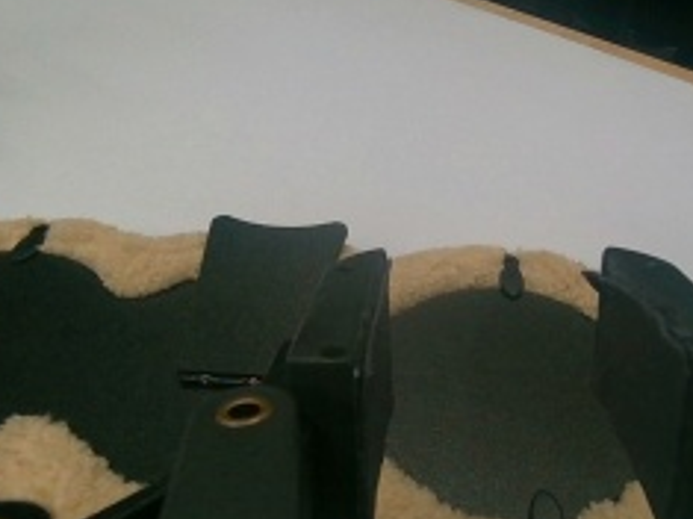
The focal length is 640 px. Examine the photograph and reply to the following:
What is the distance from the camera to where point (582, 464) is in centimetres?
17.4

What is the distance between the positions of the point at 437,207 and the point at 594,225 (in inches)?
3.05

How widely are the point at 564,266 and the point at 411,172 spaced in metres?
0.124

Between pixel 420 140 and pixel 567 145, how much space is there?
8.6cm

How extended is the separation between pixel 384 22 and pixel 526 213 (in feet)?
0.813

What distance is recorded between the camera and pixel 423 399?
0.637 ft

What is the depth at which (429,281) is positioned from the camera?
0.753 ft

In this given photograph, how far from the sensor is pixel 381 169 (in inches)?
13.32

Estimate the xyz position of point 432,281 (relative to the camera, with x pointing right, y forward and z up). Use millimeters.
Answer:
(31, 230, -8)

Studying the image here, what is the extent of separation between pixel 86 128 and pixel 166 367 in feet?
0.682

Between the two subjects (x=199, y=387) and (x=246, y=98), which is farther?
(x=246, y=98)

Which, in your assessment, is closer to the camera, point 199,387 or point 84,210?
point 199,387

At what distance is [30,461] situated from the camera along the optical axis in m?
0.186

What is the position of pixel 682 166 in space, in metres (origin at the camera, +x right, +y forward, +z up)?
(0.192, 0.343, 0.053)

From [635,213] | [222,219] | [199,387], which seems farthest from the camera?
[635,213]

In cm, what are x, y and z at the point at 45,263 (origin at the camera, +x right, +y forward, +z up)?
(-10.5, 24.5, -0.2)

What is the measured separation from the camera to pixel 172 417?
7.73 inches

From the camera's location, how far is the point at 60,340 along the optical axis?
21.9 cm

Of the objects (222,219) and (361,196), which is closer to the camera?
(222,219)

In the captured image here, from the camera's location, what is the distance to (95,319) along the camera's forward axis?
226mm

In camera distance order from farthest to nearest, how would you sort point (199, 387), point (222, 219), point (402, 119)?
point (402, 119), point (222, 219), point (199, 387)

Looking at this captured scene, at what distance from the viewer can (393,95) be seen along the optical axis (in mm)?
401

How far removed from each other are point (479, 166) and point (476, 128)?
0.136ft
